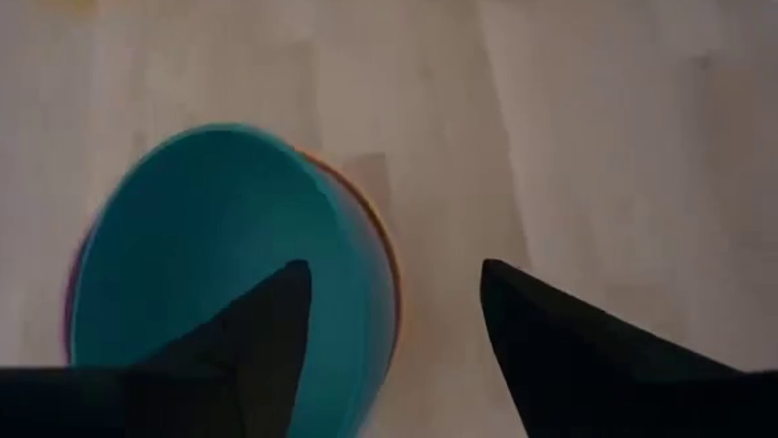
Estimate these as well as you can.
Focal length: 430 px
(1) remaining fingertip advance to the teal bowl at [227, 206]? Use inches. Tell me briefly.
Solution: About 4.2 in along the axis.
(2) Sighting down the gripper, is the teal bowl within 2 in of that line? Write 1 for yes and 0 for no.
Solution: 0
